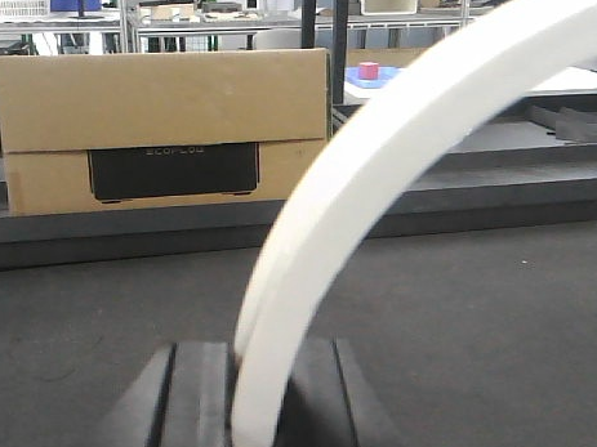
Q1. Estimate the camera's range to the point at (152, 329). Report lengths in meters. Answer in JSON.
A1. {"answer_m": 0.725}

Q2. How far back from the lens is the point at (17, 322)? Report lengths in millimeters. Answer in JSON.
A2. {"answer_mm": 729}

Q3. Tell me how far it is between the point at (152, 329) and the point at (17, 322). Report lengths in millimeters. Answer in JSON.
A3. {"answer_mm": 162}

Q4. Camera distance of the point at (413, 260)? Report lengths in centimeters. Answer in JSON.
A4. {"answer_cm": 91.2}

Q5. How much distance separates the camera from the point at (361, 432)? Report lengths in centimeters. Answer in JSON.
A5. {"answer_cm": 8.5}

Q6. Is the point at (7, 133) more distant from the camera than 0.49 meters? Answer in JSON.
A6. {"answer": true}

